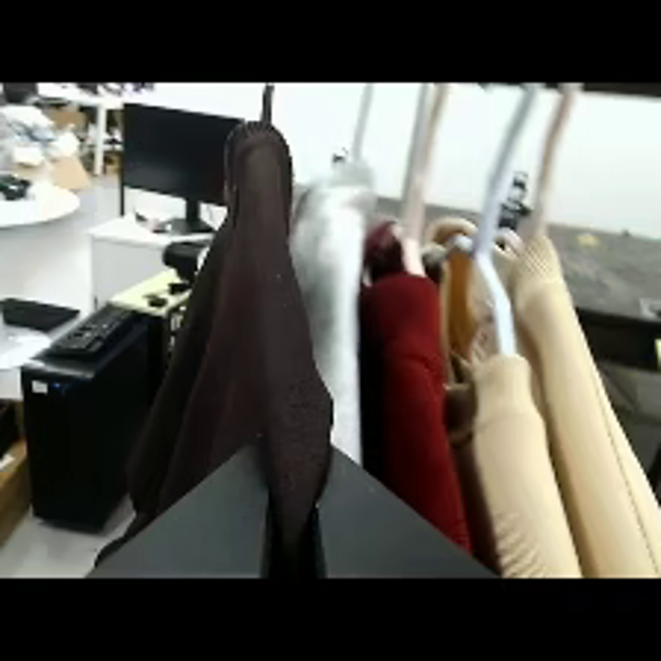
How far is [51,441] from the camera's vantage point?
1.316 metres

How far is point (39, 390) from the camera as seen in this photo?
1.282m
